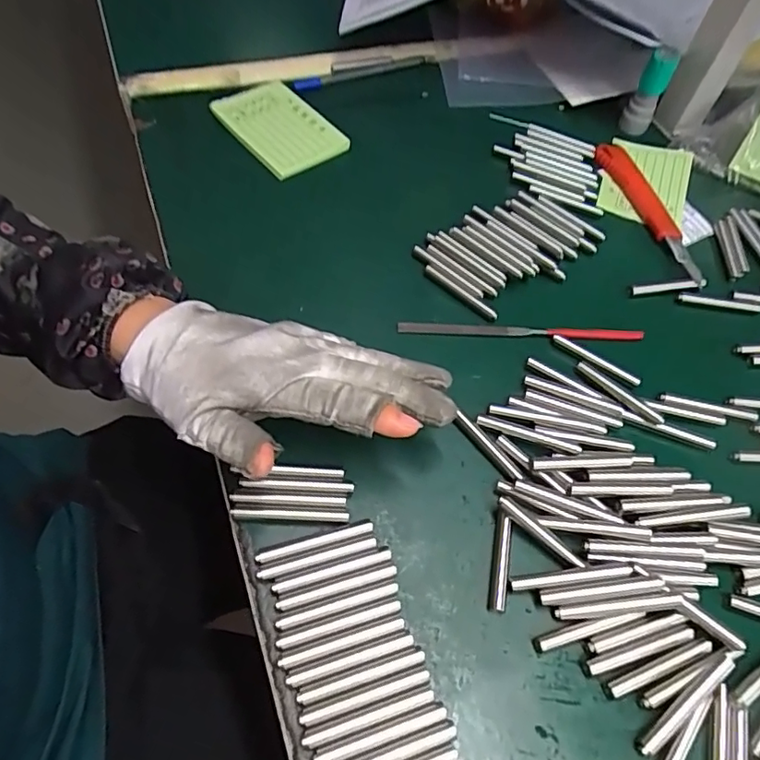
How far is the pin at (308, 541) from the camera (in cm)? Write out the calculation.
Edges: (254, 558), (372, 525)
Real span parallel to the image plane ≈ 6.0 cm
Span in the image = √((372 - 254)² + (558 - 525)²) = 123 px
Focal length ≈ 570 px
Depth = focal length × real span / span in the image = 570 × 6.0 / 123 = 27.8 cm
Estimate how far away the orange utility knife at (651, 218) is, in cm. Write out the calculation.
Edges: (597, 146), (705, 283)
Real span parallel to the image plane ≈ 13.2 cm
Span in the image = √((705 - 597)² + (283 - 146)²) = 174 px
Depth = focal length × real span / span in the image = 570 × 13.2 / 174 = 43.2 cm
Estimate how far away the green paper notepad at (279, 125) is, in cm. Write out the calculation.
Edges: (209, 105), (349, 147)
Real span parallel to the image plane ≈ 11.5 cm
Span in the image = √((349 - 209)² + (147 - 105)²) = 146 px
Depth = focal length × real span / span in the image = 570 × 11.5 / 146 = 44.9 cm
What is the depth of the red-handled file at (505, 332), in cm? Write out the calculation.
Edges: (397, 327), (643, 336)
Real span parallel to the image plane ≈ 16.0 cm
Span in the image = √((643 - 397)² + (336 - 327)²) = 246 px
Depth = focal length × real span / span in the image = 570 × 16.0 / 246 = 37.1 cm
